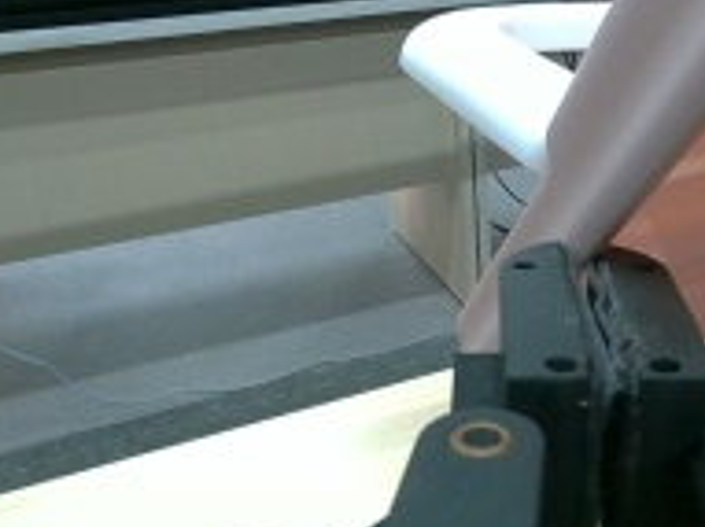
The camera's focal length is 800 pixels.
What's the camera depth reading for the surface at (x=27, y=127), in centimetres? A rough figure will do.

144

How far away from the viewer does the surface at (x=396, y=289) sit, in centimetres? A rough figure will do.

196

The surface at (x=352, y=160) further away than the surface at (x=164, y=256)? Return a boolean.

False

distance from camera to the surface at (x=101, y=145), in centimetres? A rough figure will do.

148

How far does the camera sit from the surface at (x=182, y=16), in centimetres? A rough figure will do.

95

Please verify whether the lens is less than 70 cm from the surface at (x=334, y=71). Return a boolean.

False

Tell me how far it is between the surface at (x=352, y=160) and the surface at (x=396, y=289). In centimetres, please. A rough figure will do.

46

